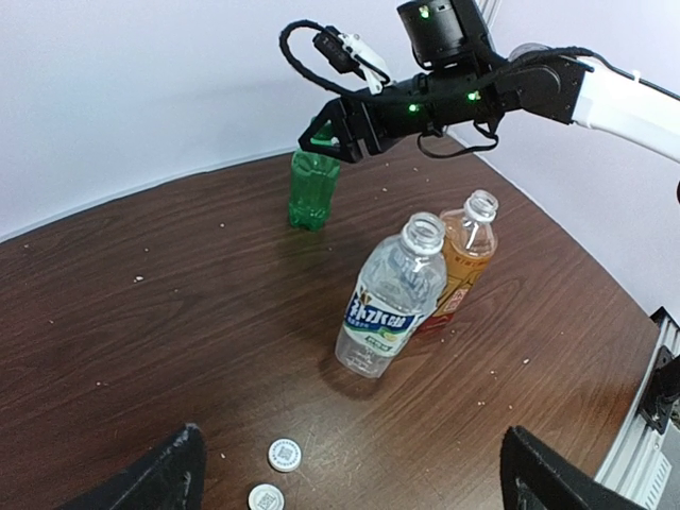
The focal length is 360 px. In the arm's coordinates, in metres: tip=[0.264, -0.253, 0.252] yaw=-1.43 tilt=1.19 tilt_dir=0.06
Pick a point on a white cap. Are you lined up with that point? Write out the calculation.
White cap: pixel (284, 451)
Going straight down, the gripper lands at: (296, 508)
Gap right in the image: about -0.015 m
Gap up in the image: about 0.053 m
Image right, in the arm's axes = (cos(yaw), sin(yaw)) = (cos(-1.43), sin(-1.43)) = (0.140, -0.990)
Image up, in the arm's axes = (-sin(yaw), cos(yaw)) = (0.990, 0.140)
Move = gap right * image right + gap up * image up = -0.015 * (0.140, -0.990) + 0.053 * (0.990, 0.140) = (0.050, 0.022) m
New position = tip + move = (0.264, -0.253) + (0.050, 0.022) = (0.314, -0.231) m
Length of the move = sqrt(0.050^2 + 0.022^2) = 0.055 m
Lined up (within 0.02 m)? 0.055 >= 0.02, so no
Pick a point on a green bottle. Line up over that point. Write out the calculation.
Green bottle: pixel (315, 172)
Going straight down, the gripper lands at: (296, 508)
Gap right in the image: about -0.019 m, ignoring height (the point only appears right of the landing spot because of the viewpoint)
Gap up in the image: about 0.347 m
Image right, in the arm's axes = (cos(yaw), sin(yaw)) = (cos(-1.43), sin(-1.43)) = (0.140, -0.990)
Image up, in the arm's axes = (-sin(yaw), cos(yaw)) = (0.990, 0.140)
Move = gap right * image right + gap up * image up = -0.019 * (0.140, -0.990) + 0.347 * (0.990, 0.140) = (0.341, 0.067) m
New position = tip + move = (0.264, -0.253) + (0.341, 0.067) = (0.605, -0.186) m
Length of the move = sqrt(0.341^2 + 0.067^2) = 0.348 m
Already lined up (within 0.02 m)? 0.348 >= 0.02, so no
